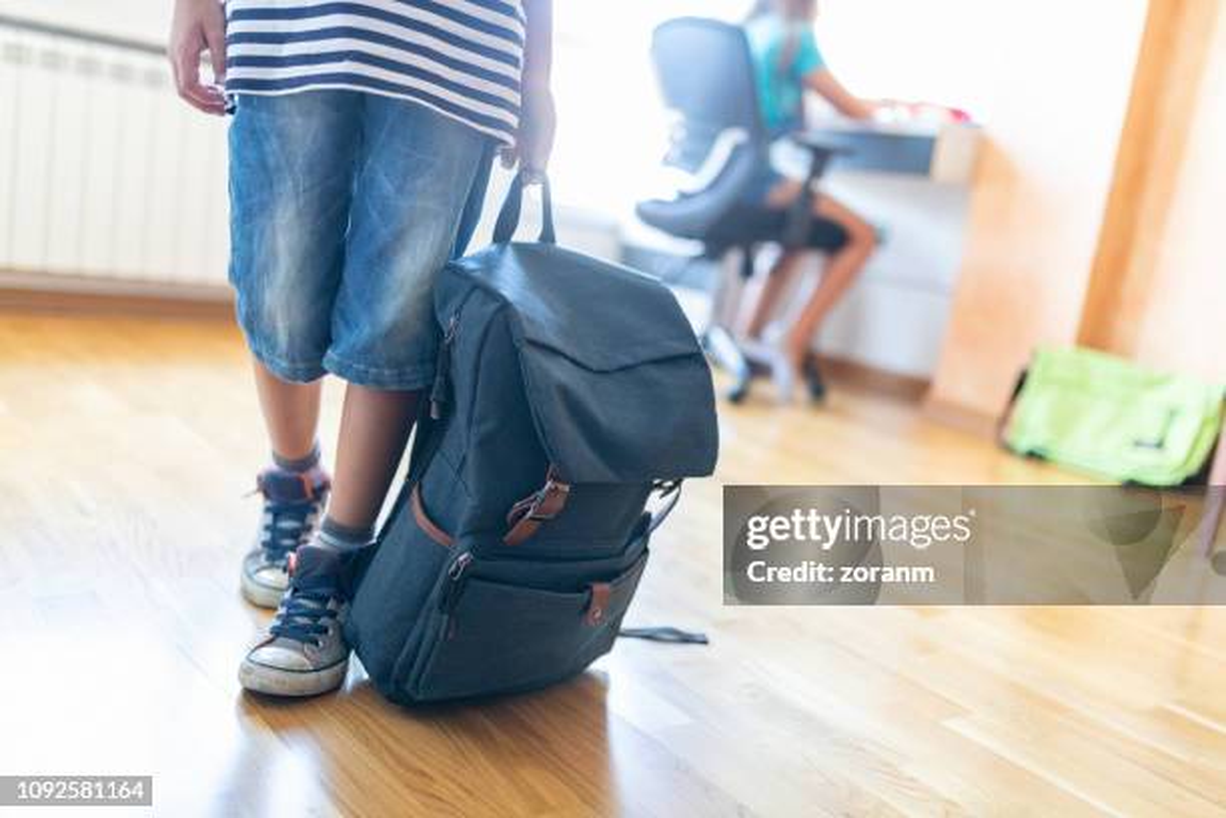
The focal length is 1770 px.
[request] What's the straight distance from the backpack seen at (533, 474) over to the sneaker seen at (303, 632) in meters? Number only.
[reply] 0.27
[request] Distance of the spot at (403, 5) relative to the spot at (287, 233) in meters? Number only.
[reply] 0.23
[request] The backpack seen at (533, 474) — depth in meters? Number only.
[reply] 1.55
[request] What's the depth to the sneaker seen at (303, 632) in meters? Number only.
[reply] 1.63
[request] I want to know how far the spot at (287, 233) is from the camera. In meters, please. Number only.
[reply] 1.62
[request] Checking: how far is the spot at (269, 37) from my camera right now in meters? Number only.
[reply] 1.60
